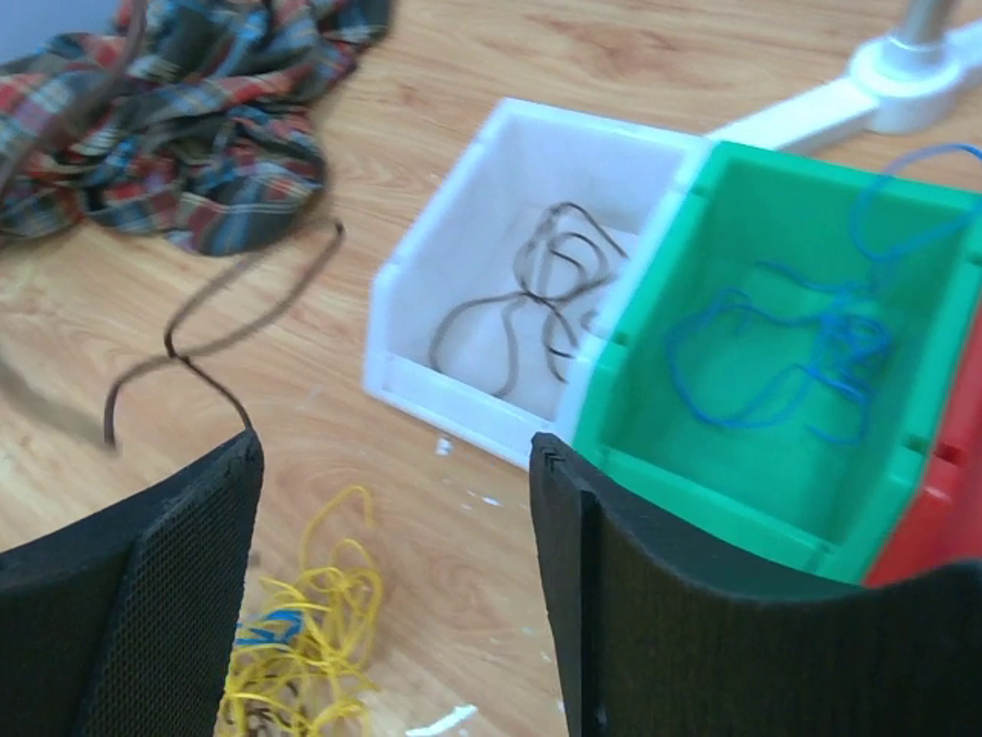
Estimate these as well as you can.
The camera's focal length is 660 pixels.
How long is the white plastic bin, measured along its longest visible side? Measure in millimetres. Roughly is fine.
184

